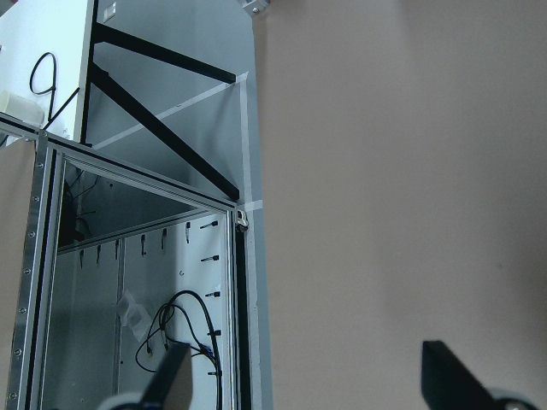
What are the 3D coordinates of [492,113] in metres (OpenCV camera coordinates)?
(0.216, -0.093, 0.393)

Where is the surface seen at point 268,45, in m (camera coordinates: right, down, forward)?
(-0.007, -0.229, 0.562)

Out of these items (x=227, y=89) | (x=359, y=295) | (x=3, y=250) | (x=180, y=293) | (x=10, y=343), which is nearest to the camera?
(x=359, y=295)

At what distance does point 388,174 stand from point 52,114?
934mm

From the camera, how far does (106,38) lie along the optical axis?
1168 millimetres

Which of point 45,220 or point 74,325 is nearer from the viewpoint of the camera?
point 45,220

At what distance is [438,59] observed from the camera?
0.43 m

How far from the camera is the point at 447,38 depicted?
431mm

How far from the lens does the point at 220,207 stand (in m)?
1.39

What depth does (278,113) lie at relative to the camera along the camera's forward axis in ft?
1.74

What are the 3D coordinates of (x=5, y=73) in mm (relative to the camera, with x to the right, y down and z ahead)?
(-851, -423, 1253)

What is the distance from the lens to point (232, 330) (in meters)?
1.29

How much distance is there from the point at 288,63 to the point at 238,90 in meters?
1.18

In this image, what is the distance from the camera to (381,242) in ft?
1.40

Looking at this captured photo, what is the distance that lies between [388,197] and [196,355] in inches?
43.85

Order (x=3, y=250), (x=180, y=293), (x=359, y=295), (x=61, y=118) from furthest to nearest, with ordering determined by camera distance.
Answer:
(x=180, y=293)
(x=61, y=118)
(x=3, y=250)
(x=359, y=295)

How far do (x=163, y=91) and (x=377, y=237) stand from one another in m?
1.75

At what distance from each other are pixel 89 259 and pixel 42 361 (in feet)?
3.58

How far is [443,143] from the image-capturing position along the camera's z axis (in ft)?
1.35

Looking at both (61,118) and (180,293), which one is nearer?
(61,118)

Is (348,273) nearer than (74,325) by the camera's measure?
Yes

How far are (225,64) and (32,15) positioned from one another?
0.74 metres

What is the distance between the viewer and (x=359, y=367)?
0.41 m
